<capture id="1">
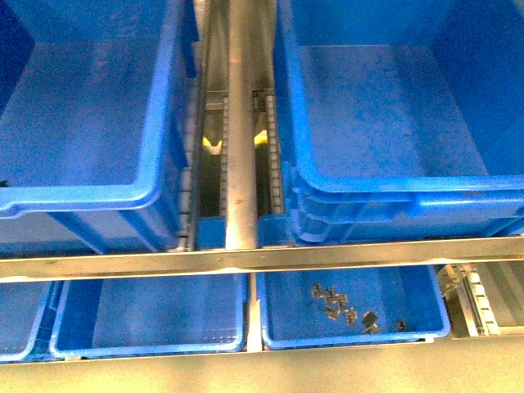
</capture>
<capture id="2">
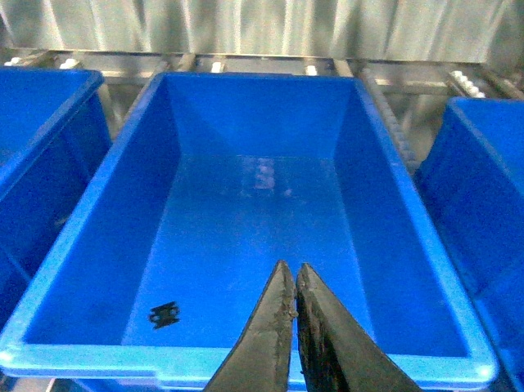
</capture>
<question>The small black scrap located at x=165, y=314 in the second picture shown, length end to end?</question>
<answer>Approximately 3.8cm.</answer>
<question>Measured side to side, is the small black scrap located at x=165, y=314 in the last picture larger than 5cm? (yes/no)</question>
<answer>No.</answer>
